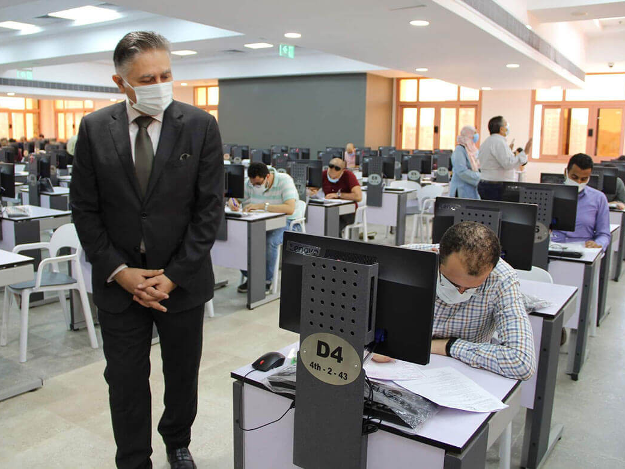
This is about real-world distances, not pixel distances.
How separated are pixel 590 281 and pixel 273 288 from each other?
2.70 meters

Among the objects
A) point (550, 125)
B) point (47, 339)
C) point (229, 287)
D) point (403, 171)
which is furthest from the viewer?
point (550, 125)

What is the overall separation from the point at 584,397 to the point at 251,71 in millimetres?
14686

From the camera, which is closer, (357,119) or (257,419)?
(257,419)

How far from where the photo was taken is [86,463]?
250cm

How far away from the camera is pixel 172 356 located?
212 centimetres

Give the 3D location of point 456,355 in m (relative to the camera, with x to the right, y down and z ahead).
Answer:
(0.48, 0.40, 1.89)

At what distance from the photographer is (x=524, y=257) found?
266 centimetres

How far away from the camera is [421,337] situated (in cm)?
147

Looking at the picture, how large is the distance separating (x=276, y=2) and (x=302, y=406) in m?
4.47

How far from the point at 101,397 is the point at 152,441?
597 mm

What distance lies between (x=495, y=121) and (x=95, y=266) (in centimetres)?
484

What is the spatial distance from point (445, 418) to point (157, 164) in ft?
3.89

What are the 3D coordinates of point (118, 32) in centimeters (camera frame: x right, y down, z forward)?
(-351, -366, 1011)

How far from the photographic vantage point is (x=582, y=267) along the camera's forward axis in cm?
343

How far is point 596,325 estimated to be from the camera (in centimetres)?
443

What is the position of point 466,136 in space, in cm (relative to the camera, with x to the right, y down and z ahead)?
(158, -101, 583)

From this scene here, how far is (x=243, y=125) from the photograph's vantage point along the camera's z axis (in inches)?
717

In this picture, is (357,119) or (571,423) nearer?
(571,423)

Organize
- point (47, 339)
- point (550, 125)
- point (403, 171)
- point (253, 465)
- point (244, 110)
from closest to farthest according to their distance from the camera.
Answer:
1. point (253, 465)
2. point (47, 339)
3. point (403, 171)
4. point (550, 125)
5. point (244, 110)

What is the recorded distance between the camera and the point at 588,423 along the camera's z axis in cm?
299

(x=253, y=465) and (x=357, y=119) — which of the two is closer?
(x=253, y=465)

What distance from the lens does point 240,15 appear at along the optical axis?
18.9 ft
